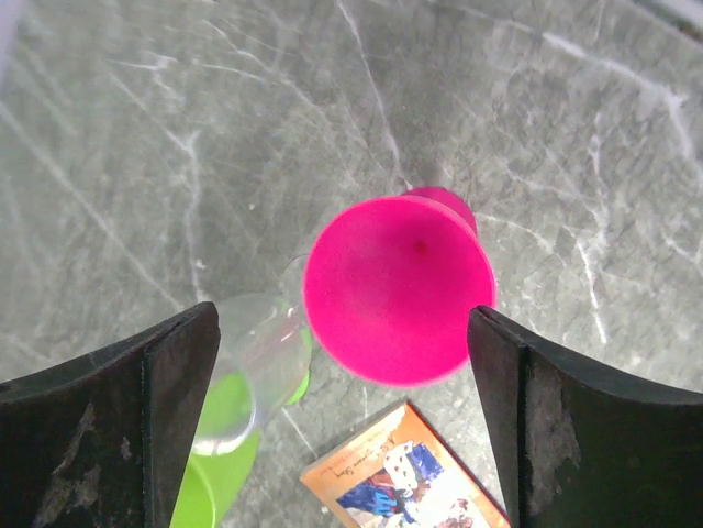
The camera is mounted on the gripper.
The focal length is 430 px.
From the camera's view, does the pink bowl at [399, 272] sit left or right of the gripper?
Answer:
Right
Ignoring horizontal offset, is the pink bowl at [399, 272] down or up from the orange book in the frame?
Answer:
Up
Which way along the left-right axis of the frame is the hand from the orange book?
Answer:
Left
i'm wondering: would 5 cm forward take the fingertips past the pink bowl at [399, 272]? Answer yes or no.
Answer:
No
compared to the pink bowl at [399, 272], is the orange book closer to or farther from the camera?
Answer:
Farther
